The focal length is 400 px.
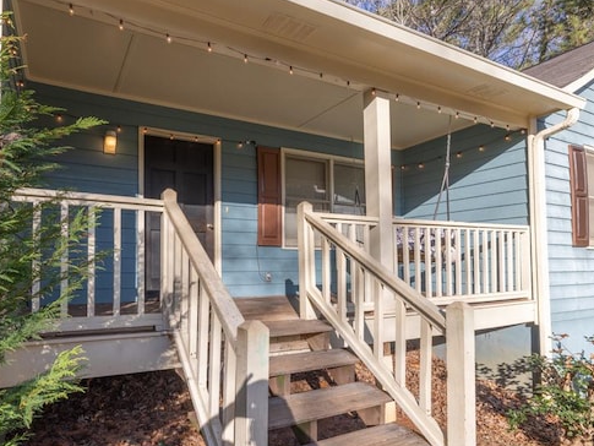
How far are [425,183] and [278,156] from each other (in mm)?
2335

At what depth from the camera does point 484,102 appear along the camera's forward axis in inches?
174

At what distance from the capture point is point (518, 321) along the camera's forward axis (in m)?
4.52

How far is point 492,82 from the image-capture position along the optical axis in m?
3.98

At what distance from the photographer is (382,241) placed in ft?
11.9

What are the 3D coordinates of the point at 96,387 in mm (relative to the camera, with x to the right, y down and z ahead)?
(-1687, 1379, 3319)

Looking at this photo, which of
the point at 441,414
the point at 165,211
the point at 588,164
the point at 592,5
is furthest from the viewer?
the point at 592,5

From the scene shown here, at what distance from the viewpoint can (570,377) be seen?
3.91 metres

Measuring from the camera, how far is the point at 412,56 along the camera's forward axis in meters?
3.46

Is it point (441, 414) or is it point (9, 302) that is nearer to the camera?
point (9, 302)

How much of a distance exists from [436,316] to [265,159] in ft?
10.7

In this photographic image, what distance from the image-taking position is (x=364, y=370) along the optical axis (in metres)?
4.48

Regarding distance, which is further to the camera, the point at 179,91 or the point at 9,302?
the point at 179,91

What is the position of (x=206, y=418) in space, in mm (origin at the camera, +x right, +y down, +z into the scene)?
(-463, 988, 2052)

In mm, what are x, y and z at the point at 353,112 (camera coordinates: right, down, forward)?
(667, -1337, 4884)

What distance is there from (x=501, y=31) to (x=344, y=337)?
431 inches

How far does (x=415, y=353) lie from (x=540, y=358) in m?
1.37

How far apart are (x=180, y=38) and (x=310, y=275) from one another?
2.06 metres

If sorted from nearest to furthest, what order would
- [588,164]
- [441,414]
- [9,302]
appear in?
[9,302], [441,414], [588,164]

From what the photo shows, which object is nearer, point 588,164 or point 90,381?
point 90,381

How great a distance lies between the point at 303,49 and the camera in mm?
3253

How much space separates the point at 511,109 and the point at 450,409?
3.57 m

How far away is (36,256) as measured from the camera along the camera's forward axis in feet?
4.93
